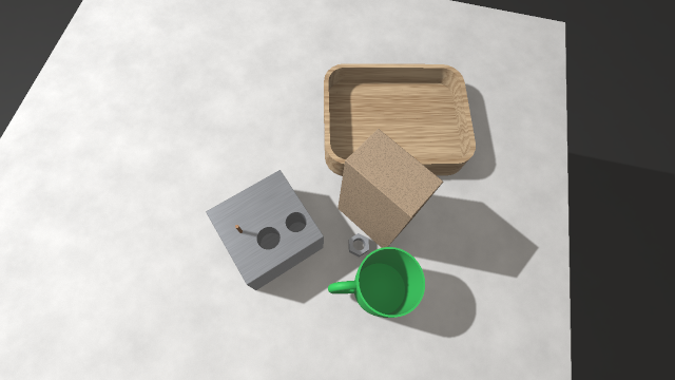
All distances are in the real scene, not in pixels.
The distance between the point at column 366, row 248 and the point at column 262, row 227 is 140mm.
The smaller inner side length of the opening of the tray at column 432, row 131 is 151mm.
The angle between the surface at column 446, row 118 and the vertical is 90 degrees.
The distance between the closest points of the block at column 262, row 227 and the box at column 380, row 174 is 46mm.
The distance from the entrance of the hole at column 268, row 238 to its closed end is 30mm.
